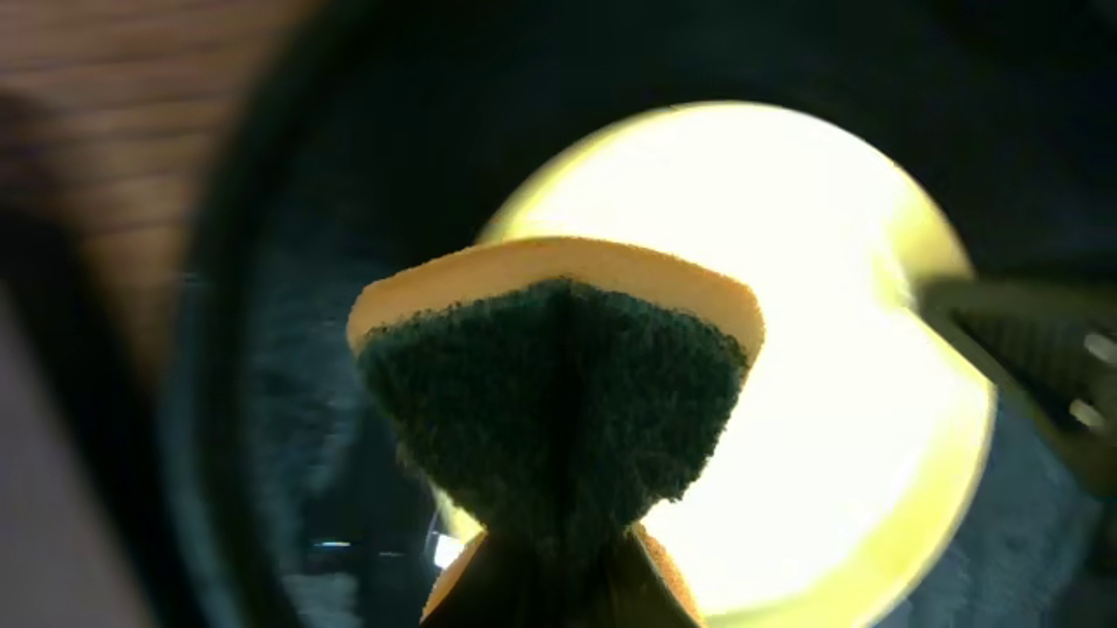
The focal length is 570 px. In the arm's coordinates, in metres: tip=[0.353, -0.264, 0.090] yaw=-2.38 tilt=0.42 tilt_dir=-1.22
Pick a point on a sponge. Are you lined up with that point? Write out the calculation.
Sponge: at (557, 393)
Spot straight below the gripper: (557, 516)
Error right in the picture ≈ -0.003 m
Error up in the picture ≈ 0.025 m
Picture right, in the arm's axes = (cos(yaw), sin(yaw)) = (cos(-2.38), sin(-2.38)) = (-0.724, -0.690)
Picture up, in the arm's axes = (-sin(yaw), cos(yaw)) = (0.690, -0.724)
Move = error right × picture right + error up × picture up = -0.003 × (-0.724, -0.690) + 0.025 × (0.690, -0.724) = (0.019, -0.016) m
New position = tip + move = (0.353, -0.264) + (0.019, -0.016) = (0.372, -0.280) m
Length of the move = √(0.019² + (-0.016)²) = 0.025 m
Lined up (within 0.02 m)? 0.025 ≥ 0.02, so no
